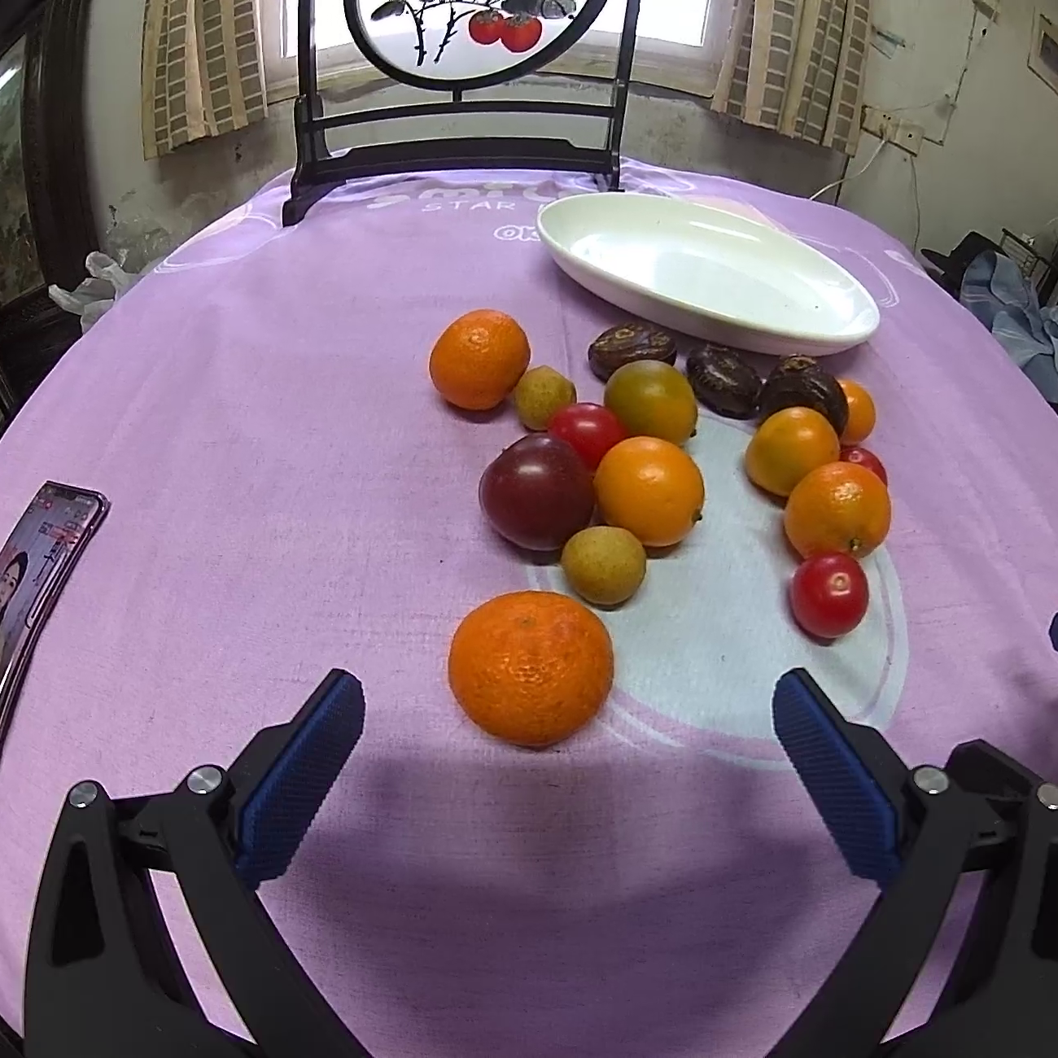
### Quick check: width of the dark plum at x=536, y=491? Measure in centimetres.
My estimate is 3.8 centimetres.

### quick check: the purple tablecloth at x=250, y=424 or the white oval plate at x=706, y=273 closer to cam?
The purple tablecloth, I think.

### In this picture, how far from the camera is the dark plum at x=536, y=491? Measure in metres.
The dark plum at x=536, y=491 sits about 0.155 metres away.

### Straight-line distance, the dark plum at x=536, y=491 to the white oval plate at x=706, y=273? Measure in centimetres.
The distance is about 28.1 centimetres.

